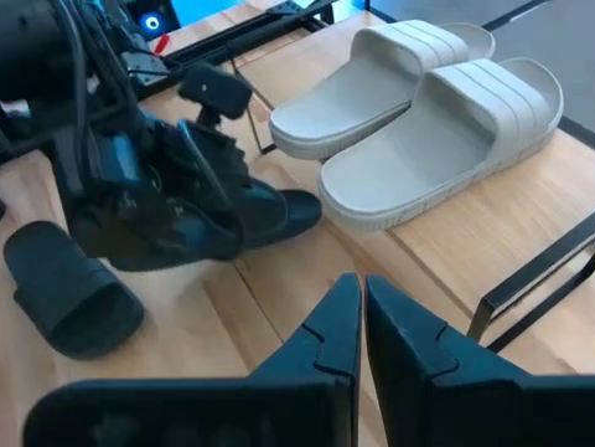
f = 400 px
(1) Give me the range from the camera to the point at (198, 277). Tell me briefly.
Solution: Somewhere near 0.507m.
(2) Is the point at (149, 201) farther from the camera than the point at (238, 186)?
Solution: No
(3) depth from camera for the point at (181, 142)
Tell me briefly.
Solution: I'd estimate 0.332m.
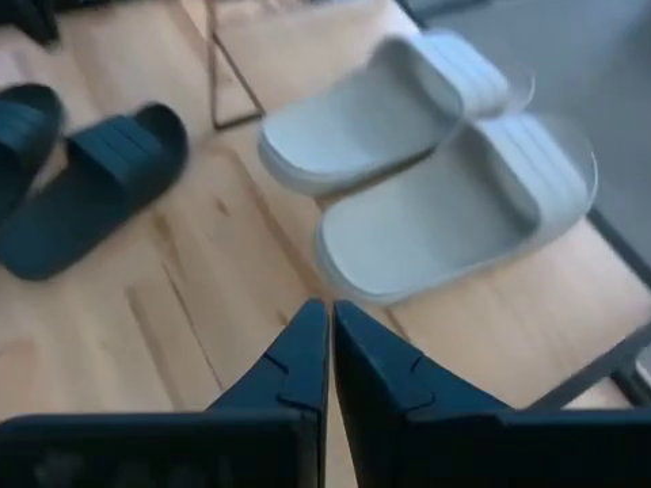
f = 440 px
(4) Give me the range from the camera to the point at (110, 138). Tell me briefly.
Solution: Somewhere near 0.434m.
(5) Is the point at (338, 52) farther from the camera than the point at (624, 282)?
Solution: Yes
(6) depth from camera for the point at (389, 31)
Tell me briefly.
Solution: I'd estimate 0.446m.
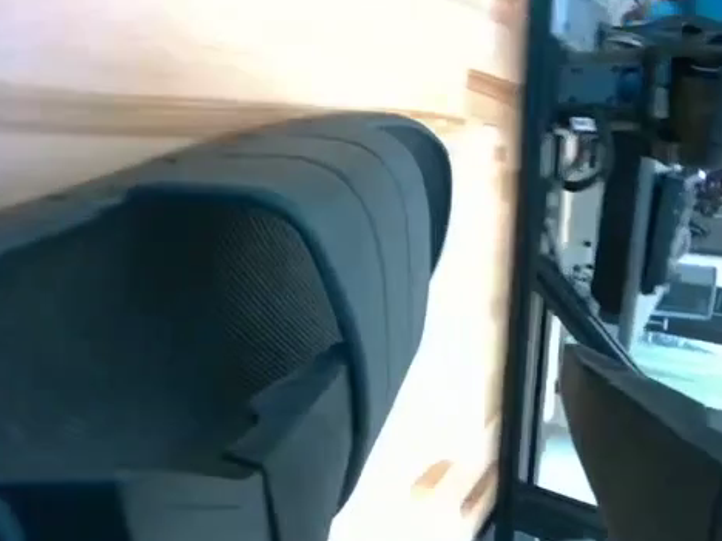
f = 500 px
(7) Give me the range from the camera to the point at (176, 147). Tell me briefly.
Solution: Somewhere near 0.147m.
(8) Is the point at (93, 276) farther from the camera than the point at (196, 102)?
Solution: No
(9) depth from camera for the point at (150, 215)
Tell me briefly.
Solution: I'd estimate 0.120m.
